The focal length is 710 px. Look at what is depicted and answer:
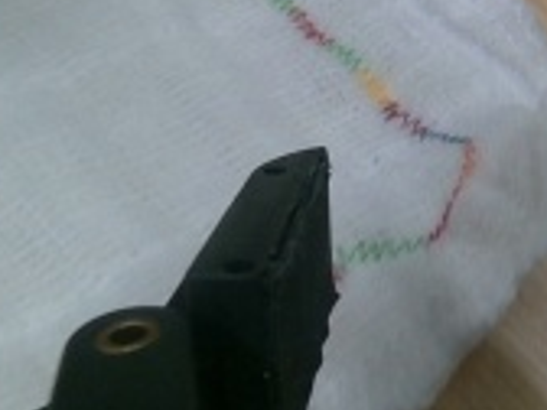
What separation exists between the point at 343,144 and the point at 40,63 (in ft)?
0.216

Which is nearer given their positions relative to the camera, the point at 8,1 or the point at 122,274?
the point at 122,274

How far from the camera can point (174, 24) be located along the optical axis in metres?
0.158

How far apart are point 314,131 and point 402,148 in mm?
18

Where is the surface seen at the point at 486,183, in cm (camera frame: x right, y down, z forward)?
(4.1, -0.4, 13.3)

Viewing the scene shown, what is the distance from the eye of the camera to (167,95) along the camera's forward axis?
153 mm

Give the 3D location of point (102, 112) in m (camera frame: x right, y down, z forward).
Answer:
(-0.033, -0.019, 0.153)

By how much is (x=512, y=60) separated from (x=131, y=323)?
109 mm

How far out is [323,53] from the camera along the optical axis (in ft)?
0.498

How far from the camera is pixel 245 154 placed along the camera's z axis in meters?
0.139

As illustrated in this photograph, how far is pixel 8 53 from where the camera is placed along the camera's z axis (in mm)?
159

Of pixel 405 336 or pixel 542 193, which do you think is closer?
pixel 405 336

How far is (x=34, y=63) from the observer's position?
0.158 metres

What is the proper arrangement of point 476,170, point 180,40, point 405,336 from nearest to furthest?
point 405,336
point 476,170
point 180,40

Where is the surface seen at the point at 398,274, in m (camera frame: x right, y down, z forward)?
(0.021, 0.012, 0.117)

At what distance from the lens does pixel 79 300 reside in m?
0.123

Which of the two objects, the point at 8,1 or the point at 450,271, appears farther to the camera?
the point at 8,1

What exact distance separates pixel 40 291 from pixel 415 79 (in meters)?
0.081

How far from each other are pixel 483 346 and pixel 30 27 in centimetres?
11.5

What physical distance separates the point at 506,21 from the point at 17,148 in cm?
10.7

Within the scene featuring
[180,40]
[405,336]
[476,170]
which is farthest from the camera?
[180,40]

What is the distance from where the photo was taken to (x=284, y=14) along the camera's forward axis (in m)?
0.156

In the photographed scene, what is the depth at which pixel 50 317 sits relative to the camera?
12.9 centimetres
